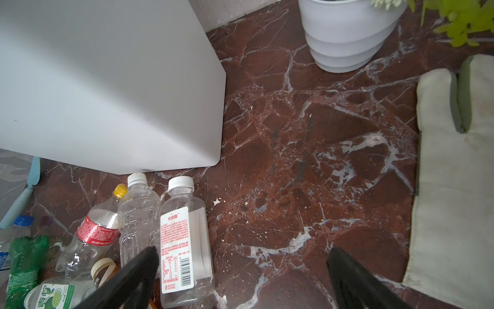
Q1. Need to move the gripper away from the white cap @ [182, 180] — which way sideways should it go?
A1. Right

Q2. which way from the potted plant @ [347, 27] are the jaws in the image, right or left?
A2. Left

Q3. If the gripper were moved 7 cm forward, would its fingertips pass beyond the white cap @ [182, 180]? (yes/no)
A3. No

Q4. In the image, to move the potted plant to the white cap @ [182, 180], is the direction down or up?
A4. Down

